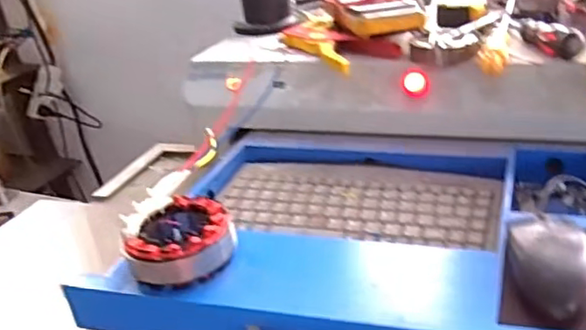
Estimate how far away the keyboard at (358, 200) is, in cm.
61.1
